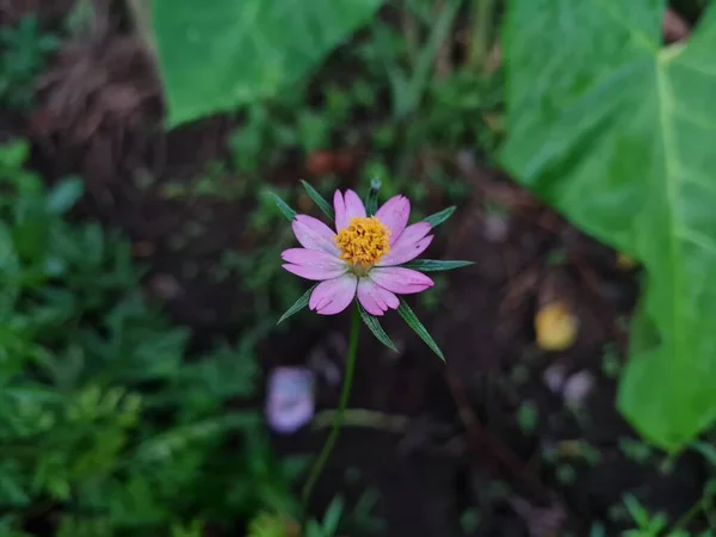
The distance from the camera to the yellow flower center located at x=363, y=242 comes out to 24 cm.
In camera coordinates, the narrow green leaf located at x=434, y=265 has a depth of 24 cm.
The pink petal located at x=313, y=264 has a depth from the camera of 24 cm.
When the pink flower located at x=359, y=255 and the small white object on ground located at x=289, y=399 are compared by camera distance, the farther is the small white object on ground.
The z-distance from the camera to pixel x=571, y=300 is 41 cm.
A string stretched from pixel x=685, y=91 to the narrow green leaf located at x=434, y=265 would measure 10 cm.
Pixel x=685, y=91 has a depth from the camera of 30 cm.
